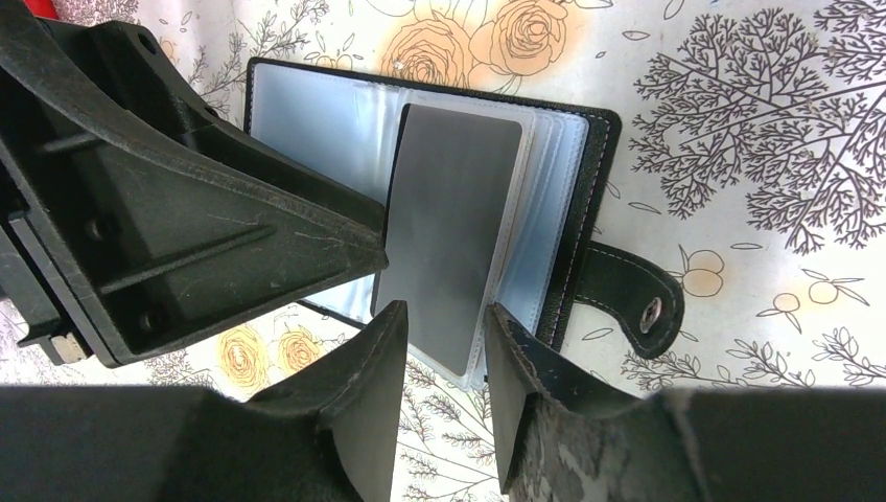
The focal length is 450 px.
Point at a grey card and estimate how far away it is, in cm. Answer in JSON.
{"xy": [457, 152], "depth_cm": 14.9}
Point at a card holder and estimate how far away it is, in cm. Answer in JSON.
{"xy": [324, 114], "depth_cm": 18.7}
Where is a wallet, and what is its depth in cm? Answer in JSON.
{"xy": [481, 164], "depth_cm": 14.4}
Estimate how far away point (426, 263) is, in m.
0.163
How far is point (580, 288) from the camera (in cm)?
15.4
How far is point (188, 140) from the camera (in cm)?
16.5
